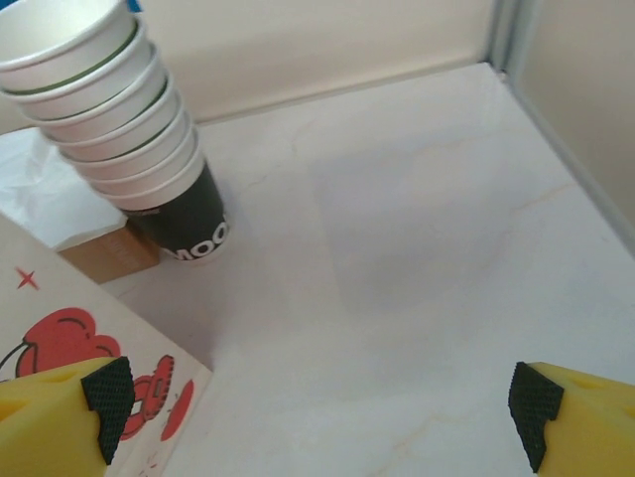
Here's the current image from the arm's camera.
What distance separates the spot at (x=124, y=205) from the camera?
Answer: 28.1 cm
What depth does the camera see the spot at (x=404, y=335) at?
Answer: 28.8 cm
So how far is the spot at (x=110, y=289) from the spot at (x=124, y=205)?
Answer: 11.6 cm
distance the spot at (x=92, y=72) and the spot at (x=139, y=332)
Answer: 14.0 cm
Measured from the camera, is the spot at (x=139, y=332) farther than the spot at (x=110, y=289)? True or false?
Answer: false
